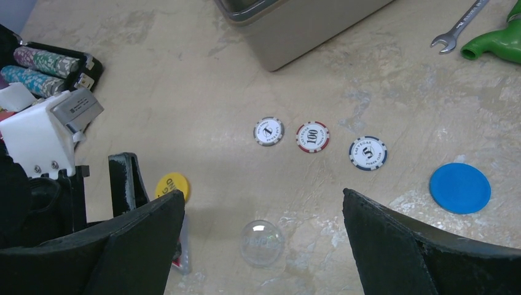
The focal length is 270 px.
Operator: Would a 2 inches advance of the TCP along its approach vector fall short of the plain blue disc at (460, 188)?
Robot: Yes.
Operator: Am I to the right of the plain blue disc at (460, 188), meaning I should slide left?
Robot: No.
